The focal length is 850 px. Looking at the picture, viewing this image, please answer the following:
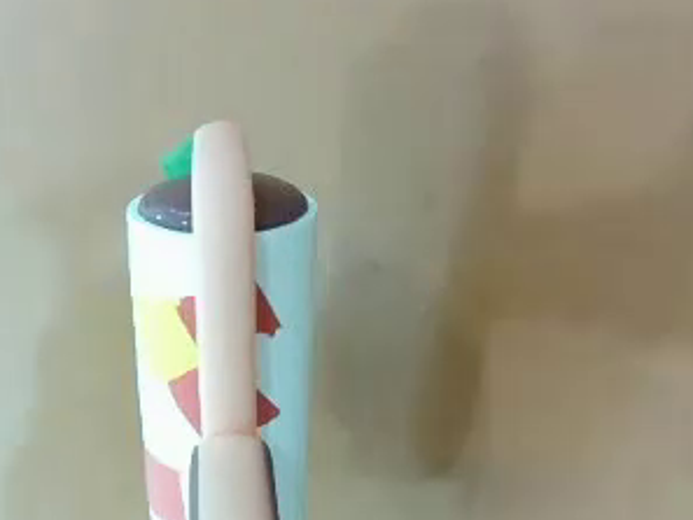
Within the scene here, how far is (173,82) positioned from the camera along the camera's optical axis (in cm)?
31.4

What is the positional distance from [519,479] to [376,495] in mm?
58

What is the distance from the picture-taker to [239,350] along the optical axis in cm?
17.3

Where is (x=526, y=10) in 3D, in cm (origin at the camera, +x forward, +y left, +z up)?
(20.9, -4.6, 6.4)

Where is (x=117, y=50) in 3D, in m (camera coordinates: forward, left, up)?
(0.337, 0.092, 0.089)

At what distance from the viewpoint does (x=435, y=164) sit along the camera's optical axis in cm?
23.7

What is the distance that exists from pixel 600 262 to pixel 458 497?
0.088 meters

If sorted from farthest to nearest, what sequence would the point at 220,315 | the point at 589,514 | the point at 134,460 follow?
the point at 134,460, the point at 589,514, the point at 220,315

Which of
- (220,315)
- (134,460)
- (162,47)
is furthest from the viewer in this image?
(134,460)

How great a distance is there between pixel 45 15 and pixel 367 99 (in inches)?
8.03

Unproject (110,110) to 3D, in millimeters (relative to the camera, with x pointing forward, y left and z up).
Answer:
(347, 98, 65)

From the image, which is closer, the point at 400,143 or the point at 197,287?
the point at 197,287

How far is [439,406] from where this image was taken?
249mm

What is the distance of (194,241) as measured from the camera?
0.171 metres

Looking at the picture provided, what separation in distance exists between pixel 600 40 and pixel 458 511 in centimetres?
14.2

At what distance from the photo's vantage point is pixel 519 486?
0.231m

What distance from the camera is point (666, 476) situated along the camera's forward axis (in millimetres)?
199

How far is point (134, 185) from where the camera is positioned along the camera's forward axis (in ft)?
1.122

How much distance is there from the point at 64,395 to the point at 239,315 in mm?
281

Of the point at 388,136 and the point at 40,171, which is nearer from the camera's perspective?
the point at 388,136

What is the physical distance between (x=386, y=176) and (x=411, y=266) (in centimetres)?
2.8

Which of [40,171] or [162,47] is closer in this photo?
[162,47]

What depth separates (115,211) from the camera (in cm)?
35.6
